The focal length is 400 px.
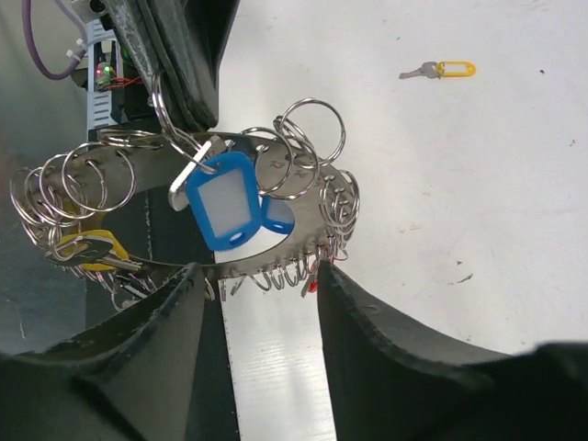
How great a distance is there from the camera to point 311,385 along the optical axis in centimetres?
33.9

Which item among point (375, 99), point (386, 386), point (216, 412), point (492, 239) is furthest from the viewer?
point (375, 99)

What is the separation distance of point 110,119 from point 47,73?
0.394ft

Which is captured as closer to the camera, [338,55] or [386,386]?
[386,386]

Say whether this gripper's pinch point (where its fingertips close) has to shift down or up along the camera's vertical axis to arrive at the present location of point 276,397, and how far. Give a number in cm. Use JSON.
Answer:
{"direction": "down", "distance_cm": 13.1}

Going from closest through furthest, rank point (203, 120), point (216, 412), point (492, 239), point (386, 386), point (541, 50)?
point (386, 386) → point (203, 120) → point (216, 412) → point (492, 239) → point (541, 50)

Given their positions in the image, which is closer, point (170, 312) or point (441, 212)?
point (170, 312)

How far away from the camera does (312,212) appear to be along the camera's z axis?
14.6 cm

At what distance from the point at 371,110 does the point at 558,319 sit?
10.86 inches

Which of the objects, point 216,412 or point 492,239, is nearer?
point 216,412

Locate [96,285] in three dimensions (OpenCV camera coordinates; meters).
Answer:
(-0.190, 0.062, 0.366)

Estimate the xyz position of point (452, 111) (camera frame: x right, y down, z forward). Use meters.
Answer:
(0.179, -0.124, 0.465)

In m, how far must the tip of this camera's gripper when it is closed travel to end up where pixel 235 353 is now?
0.225

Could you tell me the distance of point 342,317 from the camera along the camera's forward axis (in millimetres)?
100

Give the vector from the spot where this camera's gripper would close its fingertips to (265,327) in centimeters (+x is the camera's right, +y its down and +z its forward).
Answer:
(-1.3, 7.8, 20.9)

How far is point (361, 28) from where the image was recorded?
520 mm

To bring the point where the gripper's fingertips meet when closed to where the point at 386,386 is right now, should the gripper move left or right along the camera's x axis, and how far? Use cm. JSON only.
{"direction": "right", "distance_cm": 2.8}

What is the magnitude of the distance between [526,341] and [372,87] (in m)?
0.309

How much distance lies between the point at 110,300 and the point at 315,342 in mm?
195

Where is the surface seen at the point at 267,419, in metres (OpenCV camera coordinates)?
(-0.022, 0.166, 0.327)

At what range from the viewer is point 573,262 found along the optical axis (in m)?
0.392

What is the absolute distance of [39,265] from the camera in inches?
14.71

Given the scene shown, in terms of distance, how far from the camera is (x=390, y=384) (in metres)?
0.065

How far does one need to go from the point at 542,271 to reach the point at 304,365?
0.788 ft

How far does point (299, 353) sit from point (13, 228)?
1.045 feet

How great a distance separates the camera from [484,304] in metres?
0.373

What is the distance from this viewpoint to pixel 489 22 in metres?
0.528
